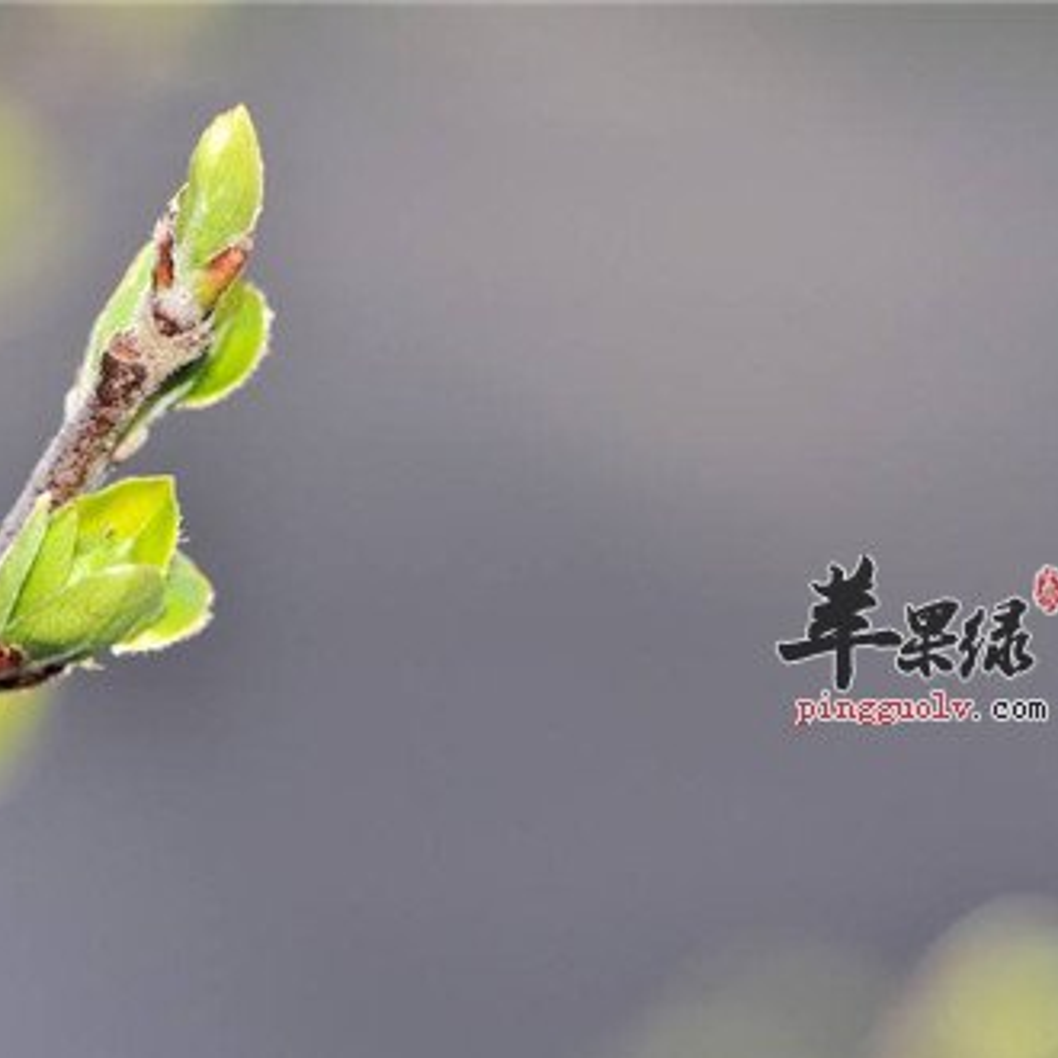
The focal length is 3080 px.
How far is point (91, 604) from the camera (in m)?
0.135
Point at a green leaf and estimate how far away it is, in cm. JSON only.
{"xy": [88, 613], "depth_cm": 13.5}
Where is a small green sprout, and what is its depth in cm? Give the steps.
Position in the image: (200, 277)
Endpoints: (126, 456), (242, 107)
Size in pixels = sqrt((242 - 126)^2 + (456 - 107)^2) = 368 px
Physical size: about 1.6 cm
Depth = focal length * physical size / size in pixels = 3080 * 1.6 / 368 = 13.4 cm
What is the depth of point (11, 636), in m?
0.134
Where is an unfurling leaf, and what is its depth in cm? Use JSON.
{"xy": [97, 578], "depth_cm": 13.5}
